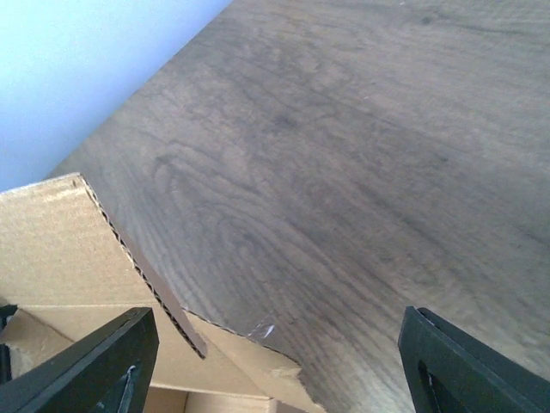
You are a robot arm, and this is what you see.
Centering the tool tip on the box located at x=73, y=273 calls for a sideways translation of 3.1 inches to the left.
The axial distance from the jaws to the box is 1.2 inches.
